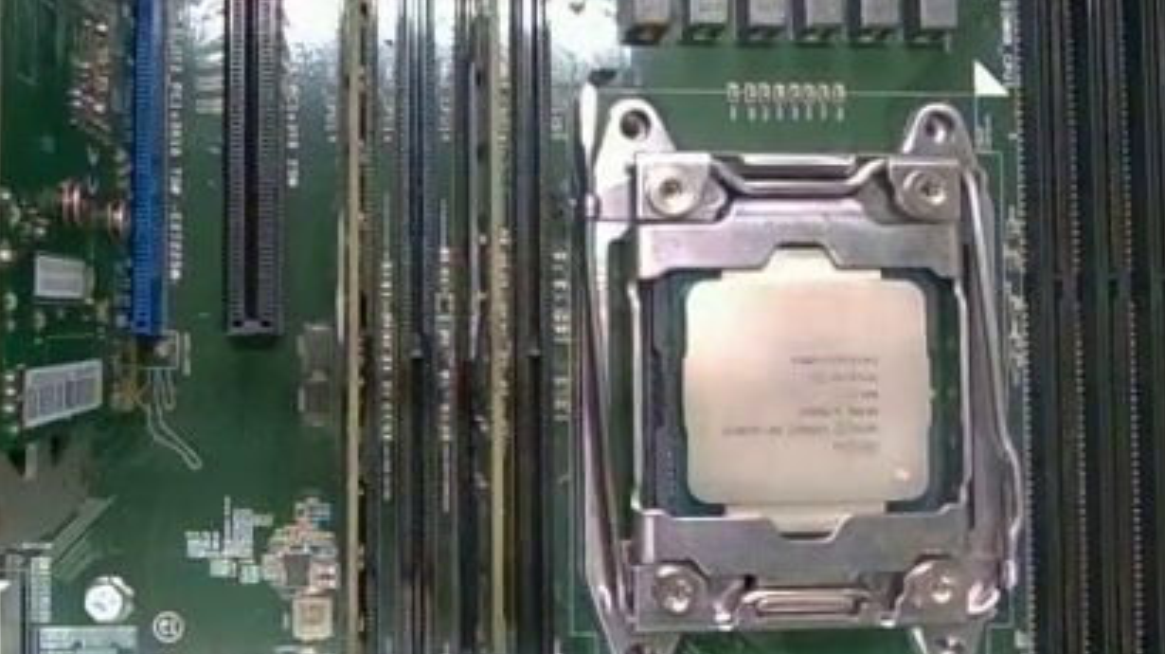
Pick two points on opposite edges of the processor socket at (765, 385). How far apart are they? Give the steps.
Real size ≈ 7.6 cm
Endpoints: (578, 385), (1004, 385)
Apparent size = 1004 − 578 = 426 px
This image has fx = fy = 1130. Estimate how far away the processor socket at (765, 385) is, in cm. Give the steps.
Depth = focal length × real size ÷ apparent size = 1130 × 7.6 ÷ 426 = 20.2 cm
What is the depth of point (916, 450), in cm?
19.5
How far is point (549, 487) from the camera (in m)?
0.198
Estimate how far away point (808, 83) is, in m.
0.204
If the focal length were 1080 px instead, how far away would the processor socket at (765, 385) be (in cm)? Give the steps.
Depth = focal length × real size ÷ apparent size = 1080 × 7.6 ÷ 426 = 19.3 cm
